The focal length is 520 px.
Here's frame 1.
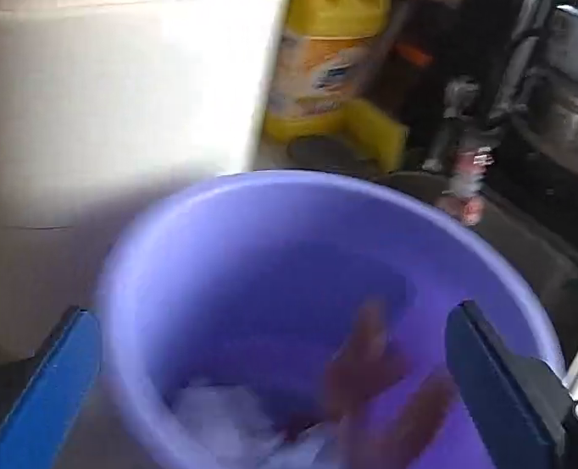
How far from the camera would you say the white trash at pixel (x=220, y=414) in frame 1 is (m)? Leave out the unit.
0.296
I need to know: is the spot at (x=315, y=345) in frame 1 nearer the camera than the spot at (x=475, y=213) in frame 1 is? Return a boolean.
True
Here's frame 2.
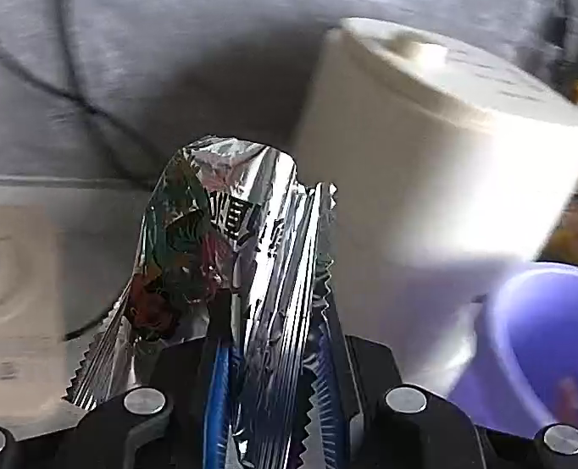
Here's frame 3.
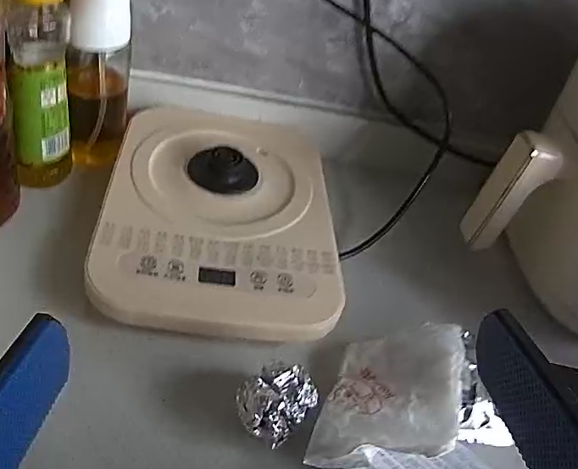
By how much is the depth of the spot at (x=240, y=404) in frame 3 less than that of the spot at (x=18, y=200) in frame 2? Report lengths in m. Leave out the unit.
0.174
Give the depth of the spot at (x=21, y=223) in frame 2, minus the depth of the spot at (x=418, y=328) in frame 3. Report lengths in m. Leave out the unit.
0.106
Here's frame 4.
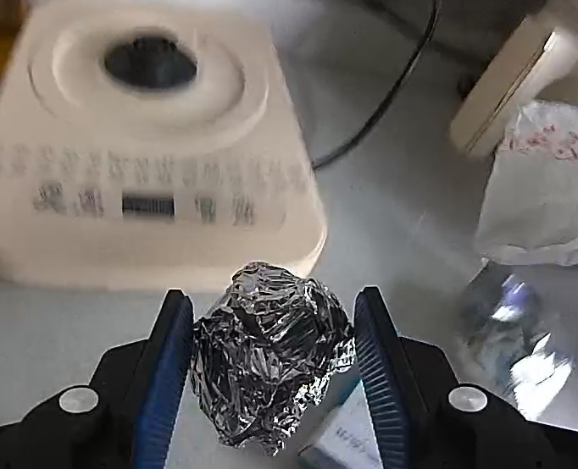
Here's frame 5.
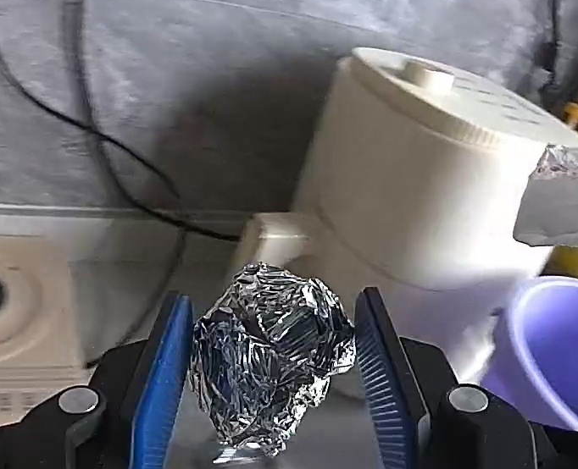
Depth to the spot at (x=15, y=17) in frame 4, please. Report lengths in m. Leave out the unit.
0.279
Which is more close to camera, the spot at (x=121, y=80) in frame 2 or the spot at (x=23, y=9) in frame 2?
spot at (x=23, y=9) in frame 2
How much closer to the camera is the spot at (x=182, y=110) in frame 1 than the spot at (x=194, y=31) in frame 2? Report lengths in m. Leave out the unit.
0.170
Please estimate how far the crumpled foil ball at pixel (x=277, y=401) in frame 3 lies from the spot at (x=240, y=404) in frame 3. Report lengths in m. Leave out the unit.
0.020
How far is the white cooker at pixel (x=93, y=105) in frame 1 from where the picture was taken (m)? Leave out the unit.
0.213
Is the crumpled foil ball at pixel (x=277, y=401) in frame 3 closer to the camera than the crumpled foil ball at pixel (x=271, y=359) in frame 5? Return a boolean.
False
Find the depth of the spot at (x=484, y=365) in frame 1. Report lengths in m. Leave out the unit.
0.096
